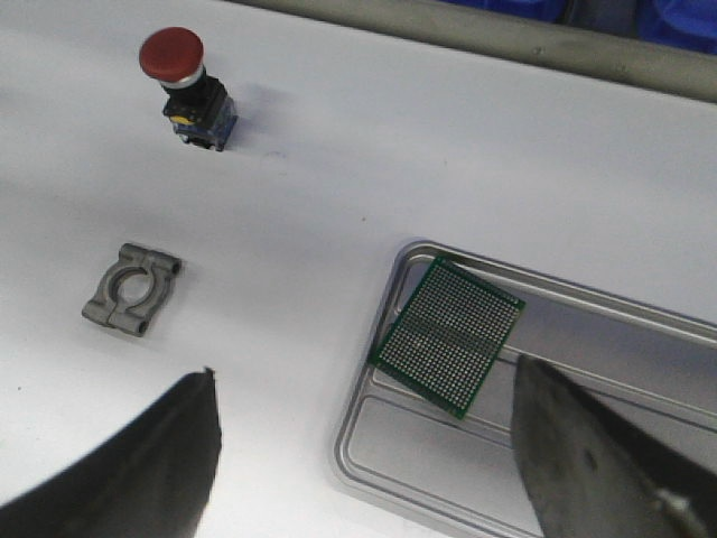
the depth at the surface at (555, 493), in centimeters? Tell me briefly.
In camera coordinates, the surface at (555, 493) has a depth of 9.6 centimeters.

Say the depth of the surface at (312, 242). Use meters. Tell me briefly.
The surface at (312, 242) appears at a camera distance of 0.354 meters.

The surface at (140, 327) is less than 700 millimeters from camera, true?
yes

